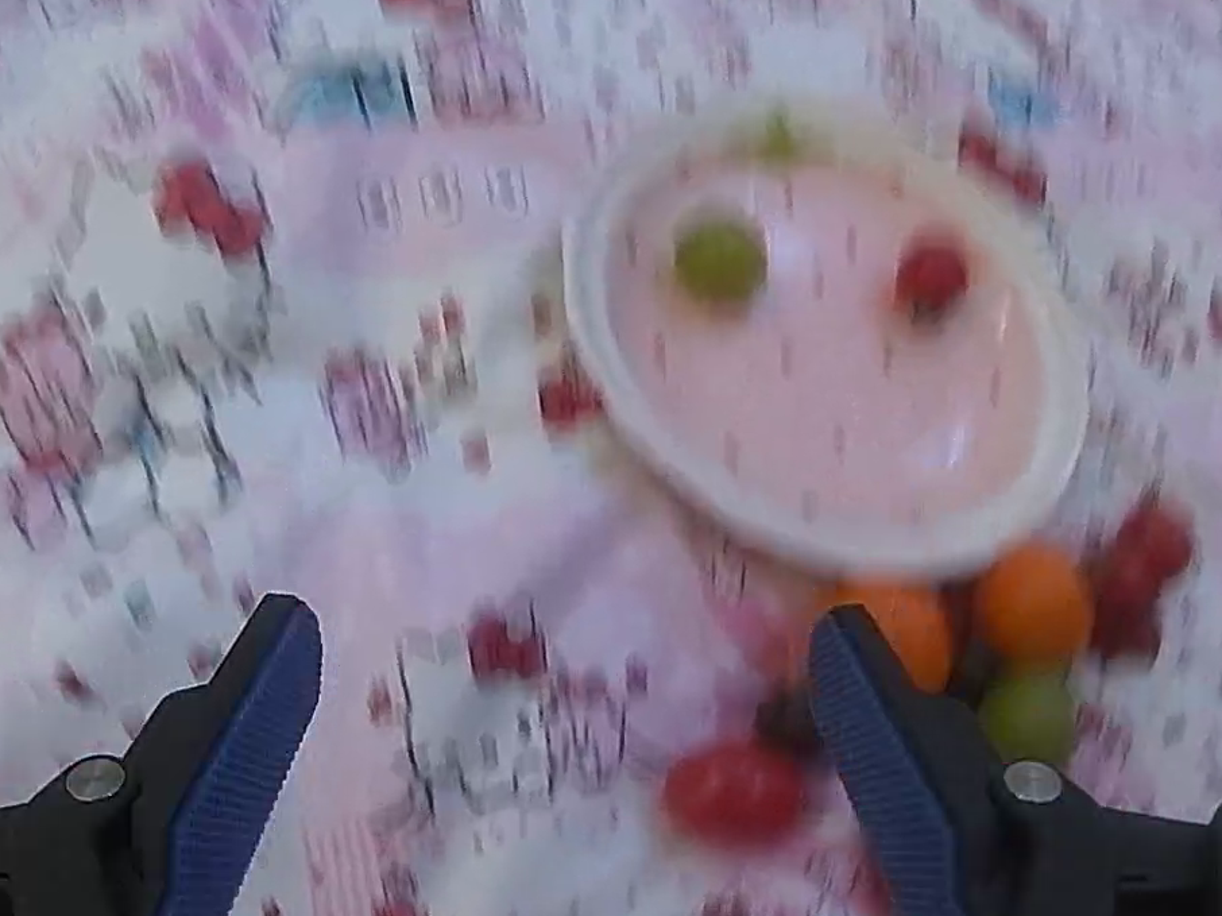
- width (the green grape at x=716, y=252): 3.2 cm
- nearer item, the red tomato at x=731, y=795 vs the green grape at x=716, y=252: the red tomato
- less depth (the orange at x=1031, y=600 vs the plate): the orange
